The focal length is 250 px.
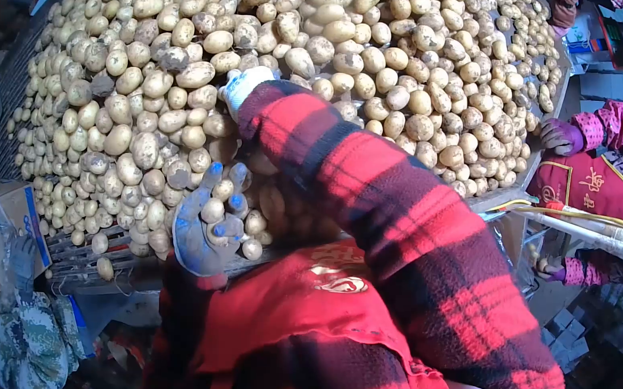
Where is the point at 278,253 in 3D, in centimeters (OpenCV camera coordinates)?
(-6.6, 11.6, 47.4)

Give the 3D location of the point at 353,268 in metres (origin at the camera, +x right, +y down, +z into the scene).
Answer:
(0.042, 0.075, 0.238)

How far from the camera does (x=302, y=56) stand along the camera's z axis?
37.5 cm

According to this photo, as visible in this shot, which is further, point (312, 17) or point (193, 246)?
point (312, 17)

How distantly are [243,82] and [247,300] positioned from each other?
27.4cm

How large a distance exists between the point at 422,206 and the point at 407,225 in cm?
1.8

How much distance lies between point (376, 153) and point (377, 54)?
28.3cm

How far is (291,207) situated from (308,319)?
29.0cm

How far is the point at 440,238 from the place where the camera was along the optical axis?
160mm

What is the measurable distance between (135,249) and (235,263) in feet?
0.800

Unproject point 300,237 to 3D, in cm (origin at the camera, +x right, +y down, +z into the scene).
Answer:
(-2.2, 8.4, 47.3)

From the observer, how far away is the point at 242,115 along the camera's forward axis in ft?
0.848

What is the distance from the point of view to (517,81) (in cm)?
39.6

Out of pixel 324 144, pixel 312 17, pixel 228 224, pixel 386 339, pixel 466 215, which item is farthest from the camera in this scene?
pixel 312 17

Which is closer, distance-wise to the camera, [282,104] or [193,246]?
[282,104]

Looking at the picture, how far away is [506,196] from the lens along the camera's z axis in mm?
479

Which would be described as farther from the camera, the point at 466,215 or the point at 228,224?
the point at 228,224

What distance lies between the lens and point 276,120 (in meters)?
0.232

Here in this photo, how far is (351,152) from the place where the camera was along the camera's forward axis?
8.28 inches

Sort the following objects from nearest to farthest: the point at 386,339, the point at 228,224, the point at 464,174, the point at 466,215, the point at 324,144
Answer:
1. the point at 386,339
2. the point at 466,215
3. the point at 324,144
4. the point at 228,224
5. the point at 464,174

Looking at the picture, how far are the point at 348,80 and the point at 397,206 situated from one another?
30.1 cm

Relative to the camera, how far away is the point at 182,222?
0.908 feet

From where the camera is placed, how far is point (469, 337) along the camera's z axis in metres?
0.115
